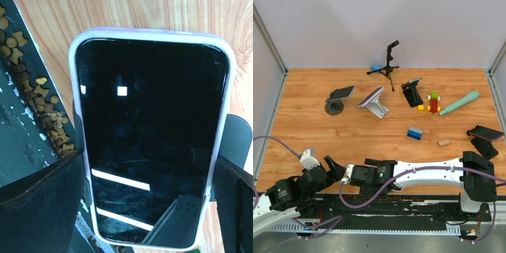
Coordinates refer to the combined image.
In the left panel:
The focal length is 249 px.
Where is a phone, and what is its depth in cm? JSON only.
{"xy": [152, 105], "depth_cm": 11.8}
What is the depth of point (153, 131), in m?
0.126
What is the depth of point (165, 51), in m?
0.103
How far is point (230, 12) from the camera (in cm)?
19.4
